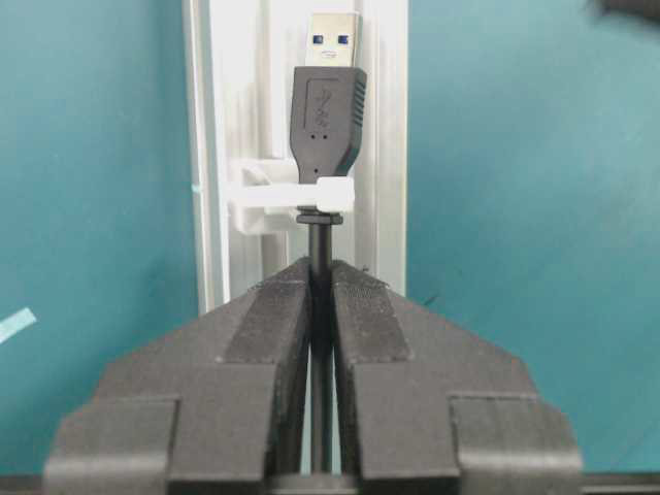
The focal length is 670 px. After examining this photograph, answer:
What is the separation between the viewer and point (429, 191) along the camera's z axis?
245 millimetres

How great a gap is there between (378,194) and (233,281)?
53mm

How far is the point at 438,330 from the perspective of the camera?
0.329ft

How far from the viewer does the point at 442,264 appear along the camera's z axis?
254mm

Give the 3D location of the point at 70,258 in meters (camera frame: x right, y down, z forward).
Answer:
(-0.076, 0.000, 0.194)

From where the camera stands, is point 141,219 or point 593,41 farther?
point 593,41

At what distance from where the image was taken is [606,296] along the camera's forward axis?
11.60 inches

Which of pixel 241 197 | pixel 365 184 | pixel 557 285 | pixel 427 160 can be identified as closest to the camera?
pixel 241 197

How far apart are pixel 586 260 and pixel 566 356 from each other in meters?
0.043

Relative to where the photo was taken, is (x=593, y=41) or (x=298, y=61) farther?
(x=593, y=41)

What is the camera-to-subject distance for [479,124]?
0.249 meters

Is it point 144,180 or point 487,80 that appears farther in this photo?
point 487,80

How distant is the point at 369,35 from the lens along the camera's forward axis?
0.636ft

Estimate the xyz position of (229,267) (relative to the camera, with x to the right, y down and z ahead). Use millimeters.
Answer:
(-28, 2, 186)

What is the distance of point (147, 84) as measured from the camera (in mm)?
195

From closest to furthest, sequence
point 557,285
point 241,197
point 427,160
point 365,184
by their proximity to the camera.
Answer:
point 241,197 < point 365,184 < point 427,160 < point 557,285

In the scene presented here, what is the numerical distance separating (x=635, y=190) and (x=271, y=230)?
7.24 inches

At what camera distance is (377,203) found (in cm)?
20.5

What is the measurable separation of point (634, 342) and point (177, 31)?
24.1 cm

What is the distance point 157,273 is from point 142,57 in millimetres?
64

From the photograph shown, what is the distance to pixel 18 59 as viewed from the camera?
179mm

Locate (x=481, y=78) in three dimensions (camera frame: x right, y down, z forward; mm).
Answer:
(56, -67, 245)

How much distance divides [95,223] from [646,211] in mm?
233
